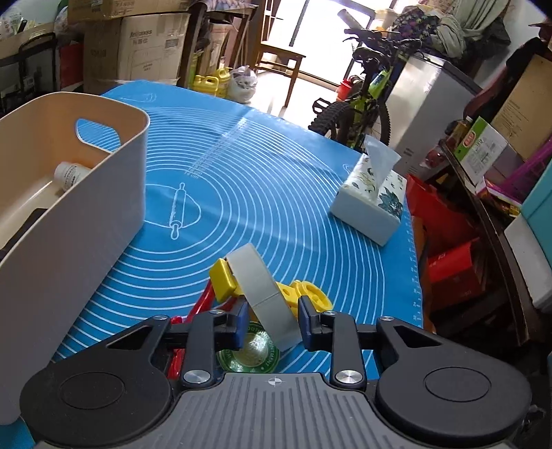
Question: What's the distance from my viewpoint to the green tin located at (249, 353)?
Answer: 18.2 cm

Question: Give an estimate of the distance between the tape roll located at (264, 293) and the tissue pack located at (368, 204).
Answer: 22.4 cm

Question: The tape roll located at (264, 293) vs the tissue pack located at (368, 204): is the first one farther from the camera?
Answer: No

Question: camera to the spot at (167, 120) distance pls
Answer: 38.8 cm

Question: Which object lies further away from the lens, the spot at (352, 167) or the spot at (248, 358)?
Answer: The spot at (352, 167)

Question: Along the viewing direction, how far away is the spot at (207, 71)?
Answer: 126.8 cm

